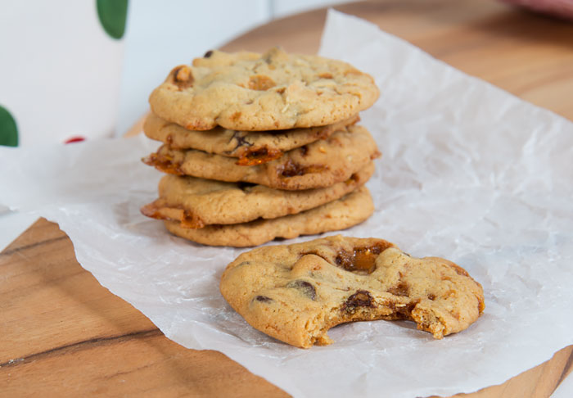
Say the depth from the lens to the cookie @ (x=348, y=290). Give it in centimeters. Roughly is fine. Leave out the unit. 32
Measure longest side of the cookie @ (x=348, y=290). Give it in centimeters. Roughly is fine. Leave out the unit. 8
